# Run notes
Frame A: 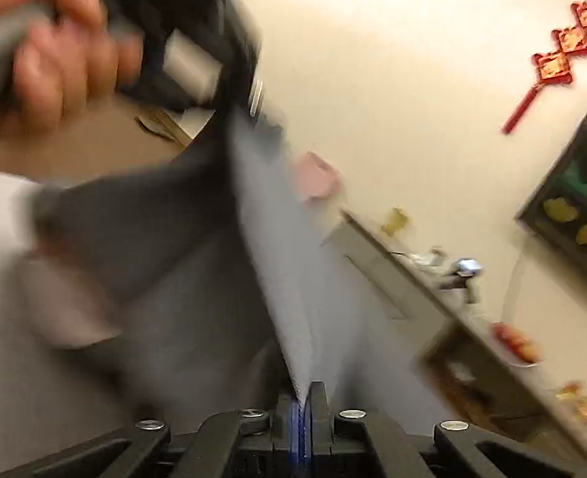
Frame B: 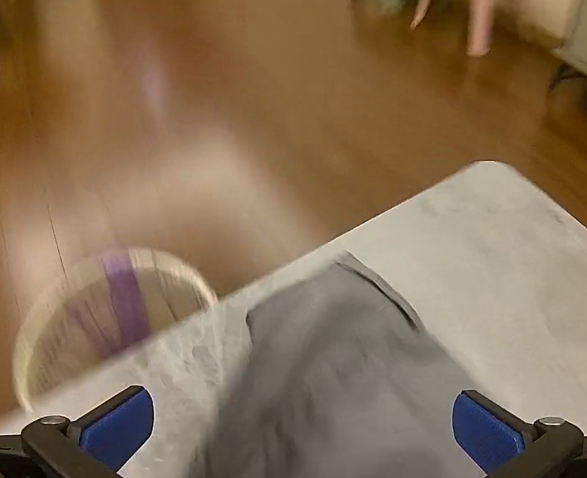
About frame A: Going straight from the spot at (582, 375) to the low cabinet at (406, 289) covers 0.79 metres.
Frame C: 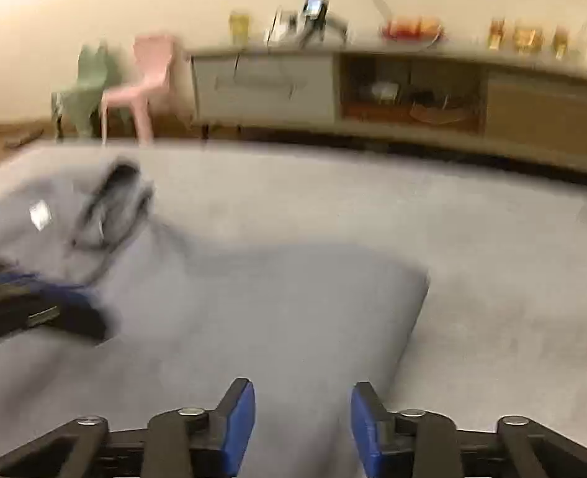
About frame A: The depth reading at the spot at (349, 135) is 2.33 metres.
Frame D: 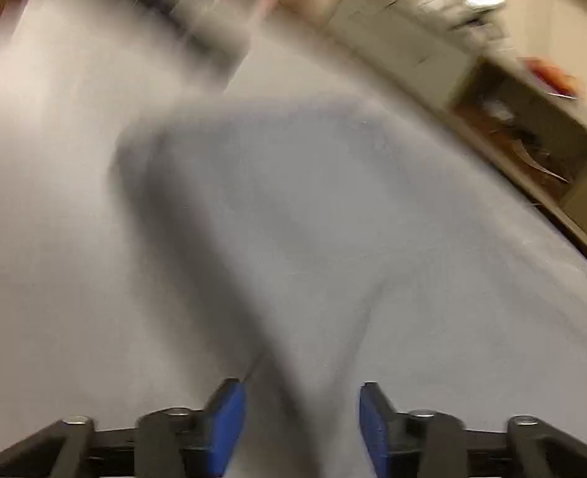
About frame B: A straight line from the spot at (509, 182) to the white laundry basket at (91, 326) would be 0.52 metres long.
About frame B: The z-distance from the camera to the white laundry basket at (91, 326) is 0.57 metres.
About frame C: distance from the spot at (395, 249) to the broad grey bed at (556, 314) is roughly 0.13 metres
